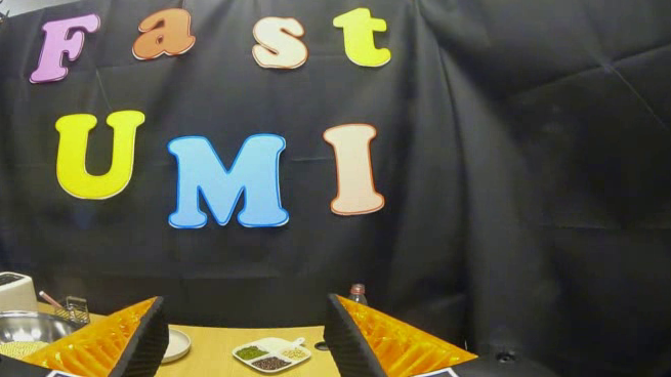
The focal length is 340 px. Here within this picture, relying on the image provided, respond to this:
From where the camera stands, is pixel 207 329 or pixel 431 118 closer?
pixel 207 329

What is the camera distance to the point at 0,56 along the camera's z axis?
2.298ft

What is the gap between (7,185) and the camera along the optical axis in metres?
0.702

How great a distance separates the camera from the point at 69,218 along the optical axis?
792 mm

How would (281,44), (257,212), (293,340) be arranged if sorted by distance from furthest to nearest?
(281,44)
(257,212)
(293,340)

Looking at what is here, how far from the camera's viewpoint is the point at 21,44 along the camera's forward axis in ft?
2.424

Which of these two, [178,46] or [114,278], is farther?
[178,46]

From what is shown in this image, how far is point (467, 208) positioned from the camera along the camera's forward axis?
0.998 m

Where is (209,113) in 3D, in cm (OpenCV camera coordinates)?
(-39.5, -27.3, 96.1)

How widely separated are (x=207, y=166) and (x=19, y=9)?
193.1 cm

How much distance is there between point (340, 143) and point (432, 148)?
31.5 centimetres

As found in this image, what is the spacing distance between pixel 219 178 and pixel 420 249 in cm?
68.0

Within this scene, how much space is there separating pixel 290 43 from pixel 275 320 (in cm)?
106.5

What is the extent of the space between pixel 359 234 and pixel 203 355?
23.62 inches

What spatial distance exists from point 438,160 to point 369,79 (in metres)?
0.398

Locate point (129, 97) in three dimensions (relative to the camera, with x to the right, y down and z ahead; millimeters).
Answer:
(-677, -346, 900)

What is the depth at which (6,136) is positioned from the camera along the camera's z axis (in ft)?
2.346

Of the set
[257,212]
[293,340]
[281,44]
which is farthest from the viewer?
[281,44]

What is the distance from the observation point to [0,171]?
27.16 inches

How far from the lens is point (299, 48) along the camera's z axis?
107.9cm

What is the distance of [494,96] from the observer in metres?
0.947

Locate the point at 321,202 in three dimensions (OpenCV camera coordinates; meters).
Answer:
(-0.043, 0.048, 1.003)
